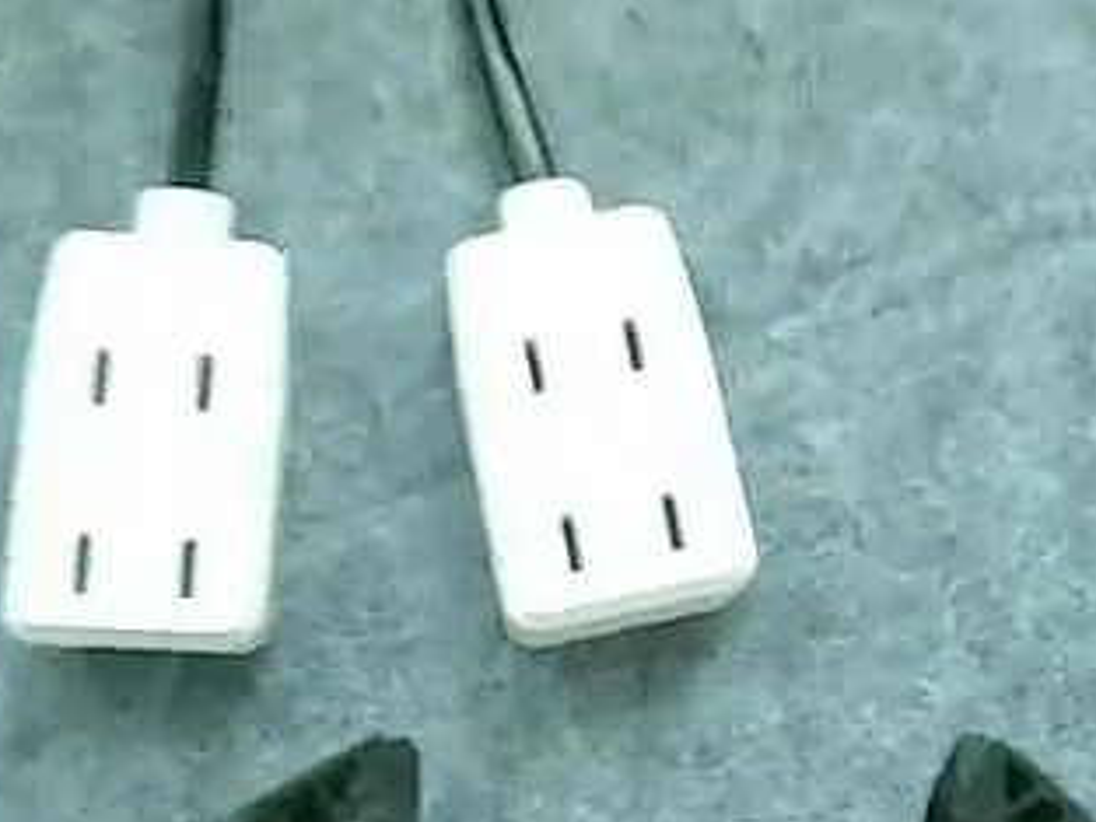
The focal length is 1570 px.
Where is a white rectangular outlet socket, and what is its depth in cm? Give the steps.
Location: (145, 438)
Edges: (129, 650), (180, 191)
Size in pixels = sqrt((180 - 129)^2 + (650 - 191)^2) = 462 px
Physical size ≈ 5.7 cm
Depth = focal length * physical size / size in pixels = 1570 * 5.7 / 462 = 19.4 cm
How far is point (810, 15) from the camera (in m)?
0.215
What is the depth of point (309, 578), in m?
0.204
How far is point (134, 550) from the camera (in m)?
0.183
